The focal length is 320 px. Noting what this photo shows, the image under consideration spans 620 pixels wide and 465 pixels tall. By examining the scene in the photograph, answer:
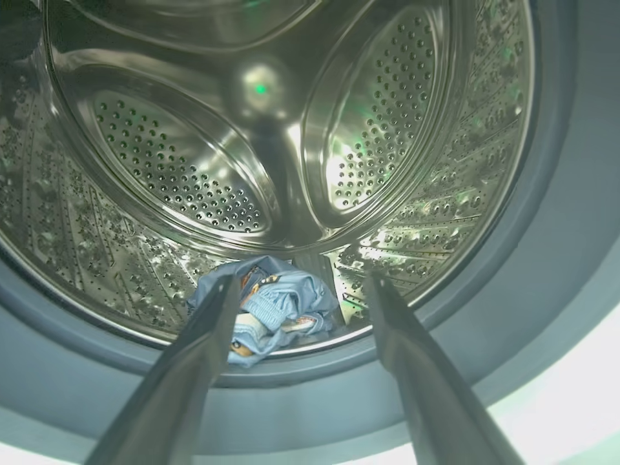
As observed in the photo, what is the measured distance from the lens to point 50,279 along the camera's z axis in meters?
0.192

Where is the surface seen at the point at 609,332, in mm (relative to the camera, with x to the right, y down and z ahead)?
(148, 50, 152)

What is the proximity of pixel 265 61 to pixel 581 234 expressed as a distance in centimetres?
33.9

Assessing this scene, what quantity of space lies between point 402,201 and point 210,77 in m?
0.285

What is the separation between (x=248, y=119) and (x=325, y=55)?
0.117 meters

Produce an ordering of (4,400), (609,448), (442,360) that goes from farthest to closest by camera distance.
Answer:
(609,448), (4,400), (442,360)

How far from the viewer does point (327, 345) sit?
24.1 centimetres

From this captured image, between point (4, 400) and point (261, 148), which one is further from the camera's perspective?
point (261, 148)

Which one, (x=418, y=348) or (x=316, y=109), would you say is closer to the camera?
(x=418, y=348)

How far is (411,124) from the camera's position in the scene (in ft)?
1.302

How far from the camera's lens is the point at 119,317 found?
0.731ft

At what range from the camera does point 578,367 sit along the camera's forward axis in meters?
0.167

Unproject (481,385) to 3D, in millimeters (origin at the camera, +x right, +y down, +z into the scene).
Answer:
(92, 82, 170)

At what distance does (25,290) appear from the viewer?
171mm

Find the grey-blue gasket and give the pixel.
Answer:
[576,194]

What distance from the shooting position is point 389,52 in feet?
1.177

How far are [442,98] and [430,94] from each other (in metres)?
0.019

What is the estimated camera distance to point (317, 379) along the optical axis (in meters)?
0.217
